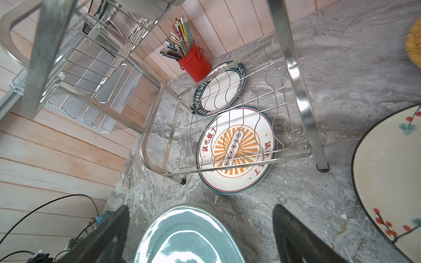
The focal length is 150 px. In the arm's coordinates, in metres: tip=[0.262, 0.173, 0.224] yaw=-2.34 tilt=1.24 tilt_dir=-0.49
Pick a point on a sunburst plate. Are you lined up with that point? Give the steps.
Sunburst plate: pixel (237, 150)
Spot straight below the gripper: (286, 236)
Offset right in the image ≈ -0.051 m
Offset up in the image ≈ 0.156 m
Image right, in the arm's axes = (cos(yaw), sin(yaw)) = (cos(-2.34), sin(-2.34)) = (-0.696, -0.718)
Image up, in the arm's axes = (-sin(yaw), cos(yaw)) = (0.718, -0.696)
Move = offset right * image right + offset up * image up = -0.051 * (-0.696, -0.718) + 0.156 * (0.718, -0.696) = (0.148, -0.072) m
Target = tip + move = (0.262, 0.173) + (0.148, -0.072) = (0.410, 0.101) m
Distance to move = sqrt(0.148^2 + (-0.072)^2) = 0.165 m
Lined up (within 0.02 m)? 0.165 >= 0.02, so no
